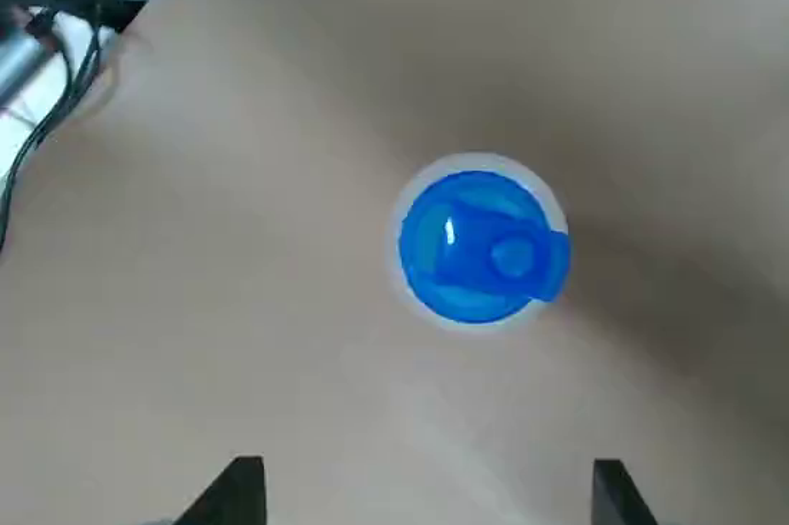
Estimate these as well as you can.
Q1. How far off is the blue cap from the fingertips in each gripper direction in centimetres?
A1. right: 1.5, then up: 5.7, then forward: 6.5

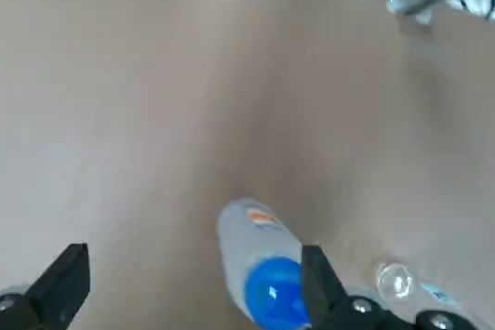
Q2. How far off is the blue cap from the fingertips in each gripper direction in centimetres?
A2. right: 5.8, then down: 12.0, then forward: 14.7

